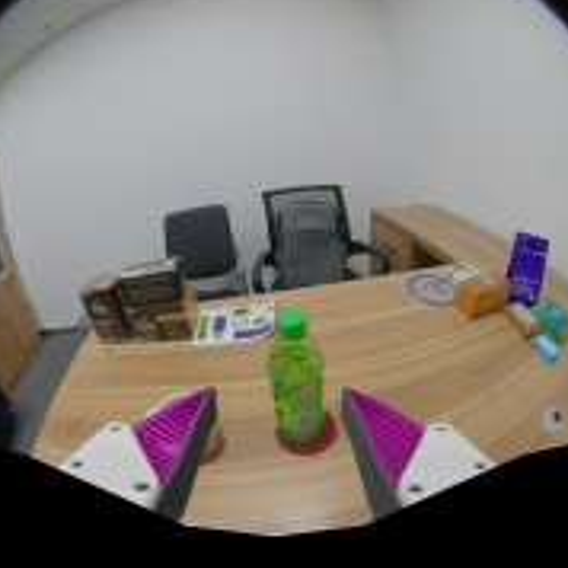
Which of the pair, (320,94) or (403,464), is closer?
(403,464)

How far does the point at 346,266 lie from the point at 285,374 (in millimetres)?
1122

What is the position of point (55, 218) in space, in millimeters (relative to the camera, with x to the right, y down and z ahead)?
(-1735, -499, 1535)

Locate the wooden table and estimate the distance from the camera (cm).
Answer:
(397,343), 50.8 cm

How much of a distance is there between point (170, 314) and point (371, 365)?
0.406 m

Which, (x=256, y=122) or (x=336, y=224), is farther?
(x=256, y=122)

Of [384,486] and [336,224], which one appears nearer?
[384,486]

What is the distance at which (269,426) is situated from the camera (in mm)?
374

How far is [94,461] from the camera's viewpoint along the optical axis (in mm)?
59

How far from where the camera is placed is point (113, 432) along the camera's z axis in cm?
7.9

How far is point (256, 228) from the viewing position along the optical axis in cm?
182.9

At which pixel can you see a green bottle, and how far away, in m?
(298,381), 0.276 m

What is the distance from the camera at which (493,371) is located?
38.7 cm

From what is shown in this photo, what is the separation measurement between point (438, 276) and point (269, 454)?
2.192ft

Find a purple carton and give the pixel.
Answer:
(528, 266)

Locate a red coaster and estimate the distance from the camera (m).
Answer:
[317,445], 0.335 m

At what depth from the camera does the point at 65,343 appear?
194.3 centimetres

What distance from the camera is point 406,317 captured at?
575 mm

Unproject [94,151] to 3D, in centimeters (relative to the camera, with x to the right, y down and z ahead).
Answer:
(-128.2, -90.1, 139.5)

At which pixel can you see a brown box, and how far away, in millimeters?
[483, 298], 501 millimeters

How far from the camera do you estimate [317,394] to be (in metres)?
0.300

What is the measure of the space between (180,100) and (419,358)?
1.808m
